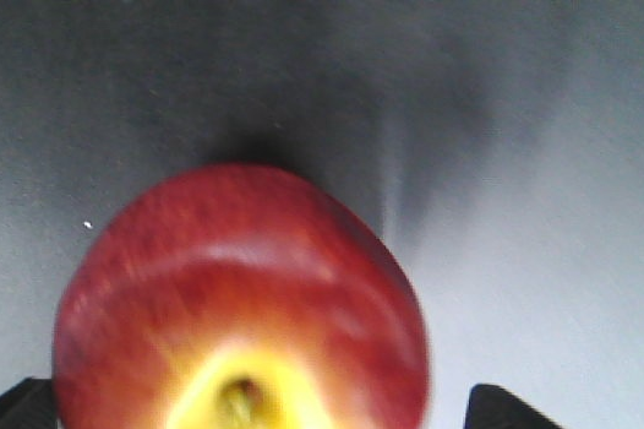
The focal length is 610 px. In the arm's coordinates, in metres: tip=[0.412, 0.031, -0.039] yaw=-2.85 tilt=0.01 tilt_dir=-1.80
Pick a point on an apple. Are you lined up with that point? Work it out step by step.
Apple: at (240, 352)
Where the gripper would land: (272, 426)
Offset right in the image: about -0.007 m
Offset up in the image: about 0.020 m
Image right, in the arm's axes = (cos(yaw), sin(yaw)) = (cos(-2.85), sin(-2.85)) = (-0.958, -0.287)
Image up, in the arm's axes = (-sin(yaw), cos(yaw)) = (0.287, -0.958)
Move = offset right * image right + offset up * image up = -0.007 * (-0.958, -0.287) + 0.020 * (0.287, -0.958) = (0.012, -0.017) m
Target = tip + move = (0.412, 0.031) + (0.012, -0.017) = (0.424, 0.014) m
Length of the move = sqrt(0.012^2 + (-0.017)^2) = 0.021 m
Lined up (within 0.02 m)? 0.021 >= 0.02, so no
